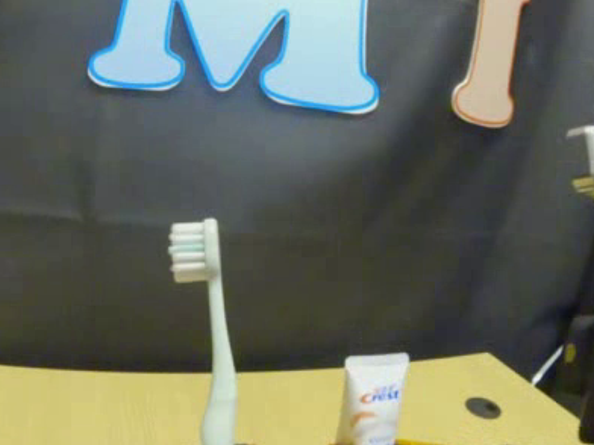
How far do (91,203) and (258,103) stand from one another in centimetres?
29.7

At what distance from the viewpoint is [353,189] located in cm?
78.8

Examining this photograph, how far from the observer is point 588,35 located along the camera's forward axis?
907 mm

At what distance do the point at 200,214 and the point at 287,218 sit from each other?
13.7cm

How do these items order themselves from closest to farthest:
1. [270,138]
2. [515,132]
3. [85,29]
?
[85,29] < [270,138] < [515,132]

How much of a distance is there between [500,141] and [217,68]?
553 mm

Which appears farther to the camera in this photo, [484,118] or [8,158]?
[484,118]

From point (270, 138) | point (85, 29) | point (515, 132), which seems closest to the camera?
point (85, 29)

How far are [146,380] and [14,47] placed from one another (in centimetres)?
56.6

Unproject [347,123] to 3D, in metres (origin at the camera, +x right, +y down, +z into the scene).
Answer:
(0.084, -0.178, 0.755)

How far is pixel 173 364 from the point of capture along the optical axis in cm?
76.3

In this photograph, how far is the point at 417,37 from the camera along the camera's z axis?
2.499 feet

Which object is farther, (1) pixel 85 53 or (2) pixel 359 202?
(2) pixel 359 202

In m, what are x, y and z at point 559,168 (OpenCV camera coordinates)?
(0.581, -0.134, 0.947)

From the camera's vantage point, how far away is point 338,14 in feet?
2.32

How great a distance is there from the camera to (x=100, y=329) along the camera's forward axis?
703 mm

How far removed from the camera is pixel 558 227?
38.88 inches

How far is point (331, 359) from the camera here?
0.86 meters

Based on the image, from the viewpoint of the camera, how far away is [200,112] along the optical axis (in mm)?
675

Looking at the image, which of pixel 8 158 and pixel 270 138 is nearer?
pixel 8 158

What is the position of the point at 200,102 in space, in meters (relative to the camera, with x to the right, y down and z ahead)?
(-0.135, -0.199, 0.671)

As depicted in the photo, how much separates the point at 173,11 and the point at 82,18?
131mm

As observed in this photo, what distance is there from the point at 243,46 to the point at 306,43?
10.1cm
